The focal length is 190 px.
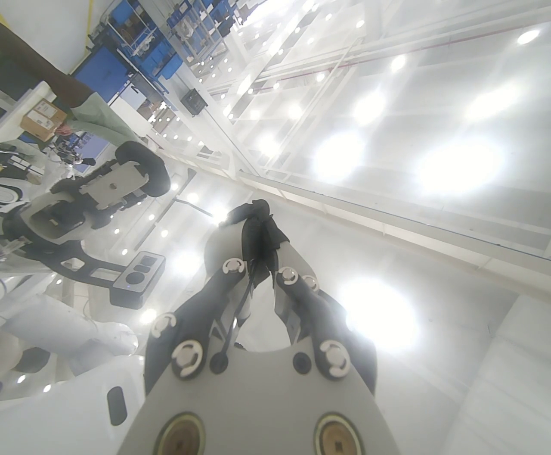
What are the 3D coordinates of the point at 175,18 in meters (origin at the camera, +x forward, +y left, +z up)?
(3.588, 1.667, 3.881)

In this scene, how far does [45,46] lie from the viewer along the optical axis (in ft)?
9.074

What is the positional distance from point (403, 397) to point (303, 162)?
4804 mm

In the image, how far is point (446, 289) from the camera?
10.406 ft

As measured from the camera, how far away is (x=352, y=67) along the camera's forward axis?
4.512 meters

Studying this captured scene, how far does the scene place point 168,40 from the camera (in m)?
4.201

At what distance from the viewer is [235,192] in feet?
19.287

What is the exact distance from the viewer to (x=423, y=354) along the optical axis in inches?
121.10

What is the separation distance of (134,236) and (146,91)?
404.6cm

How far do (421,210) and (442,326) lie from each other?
1.890 meters

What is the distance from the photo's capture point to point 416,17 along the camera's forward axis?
12.707 ft

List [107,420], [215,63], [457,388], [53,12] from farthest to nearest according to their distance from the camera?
[215,63], [457,388], [53,12], [107,420]

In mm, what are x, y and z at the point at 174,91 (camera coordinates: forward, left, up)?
(4902, 2321, 3421)

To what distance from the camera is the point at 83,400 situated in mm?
349

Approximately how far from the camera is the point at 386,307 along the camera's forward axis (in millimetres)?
3549

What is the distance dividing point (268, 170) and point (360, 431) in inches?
224.49

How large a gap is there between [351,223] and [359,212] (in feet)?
1.912

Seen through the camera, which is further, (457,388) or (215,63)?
(215,63)

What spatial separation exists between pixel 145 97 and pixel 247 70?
117.51 inches

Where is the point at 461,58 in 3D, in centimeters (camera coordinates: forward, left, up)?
(336.5, -345.2, 293.3)

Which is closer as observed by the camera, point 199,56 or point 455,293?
point 455,293

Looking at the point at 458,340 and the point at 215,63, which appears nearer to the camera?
the point at 458,340

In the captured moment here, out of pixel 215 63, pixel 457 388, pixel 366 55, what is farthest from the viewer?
pixel 215 63
